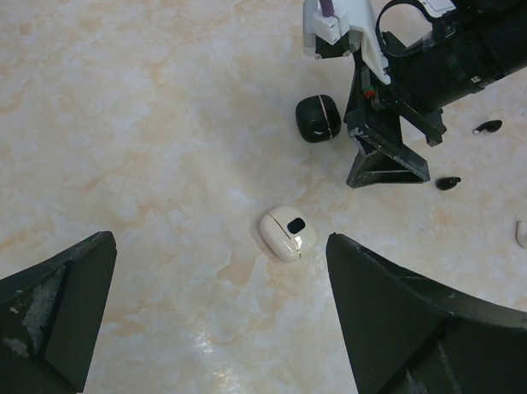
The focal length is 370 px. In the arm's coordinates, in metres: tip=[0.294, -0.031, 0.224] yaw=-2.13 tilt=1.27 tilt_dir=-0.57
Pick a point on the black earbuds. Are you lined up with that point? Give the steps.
Black earbuds: pixel (448, 182)
Going straight down, the gripper lands at: (204, 305)
Offset right in the picture ≈ 0.268 m
Offset up in the picture ≈ 0.134 m
Picture right, in the arm's axes = (cos(yaw), sin(yaw)) = (cos(-2.13), sin(-2.13)) = (-0.531, -0.848)
Picture up, in the arm's axes = (-sin(yaw), cos(yaw)) = (0.848, -0.531)
Move = offset right * picture right + offset up * picture up = 0.268 * (-0.531, -0.848) + 0.134 * (0.848, -0.531) = (-0.029, -0.298) m
Target = tip + move = (0.294, -0.031) + (-0.029, -0.298) = (0.265, -0.329) m
Length of the move = sqrt((-0.029)^2 + (-0.298)^2) = 0.299 m
Lined up (within 0.02 m)? 0.299 >= 0.02, so no
